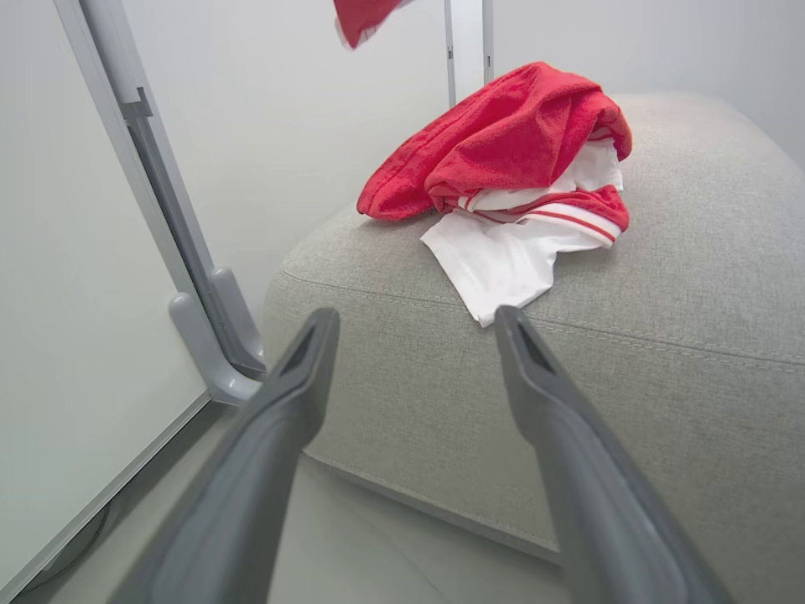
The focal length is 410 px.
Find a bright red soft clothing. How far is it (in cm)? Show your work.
Position in the image: (504, 141)
Edge pixels: (364, 188), (610, 99)
Size in the image = √((610 - 364)² + (188 - 99)²) = 262 px
Actual size ≈ 22.3 cm
Depth = focal length × actual size / size in the image = 410 × 22.3 / 262 = 34.9 cm
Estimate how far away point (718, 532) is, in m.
0.27
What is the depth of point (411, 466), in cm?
38.9
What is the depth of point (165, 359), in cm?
57.6
